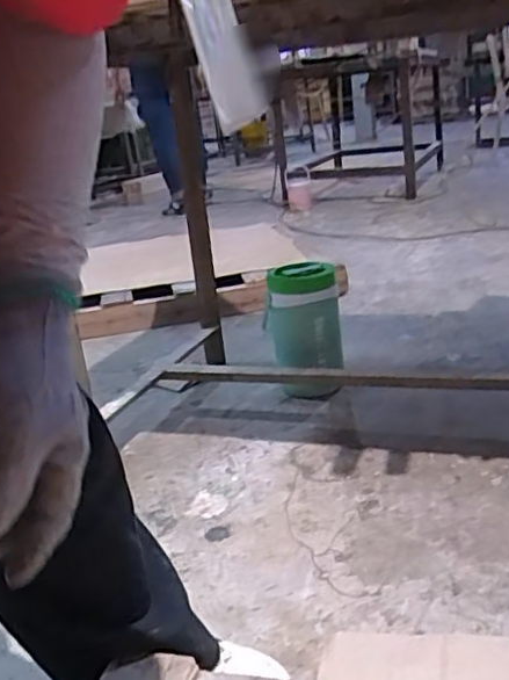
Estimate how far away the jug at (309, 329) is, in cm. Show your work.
Endpoints: (299, 262), (308, 399)
Actual span ≈ 30.7 cm
Span in pixels = √((308 - 299)² + (399 - 262)²) = 137 px
Focal length ≈ 680 px
Distance = focal length · actual span / span in pixels = 680 · 30.7 / 137 = 152.4 cm
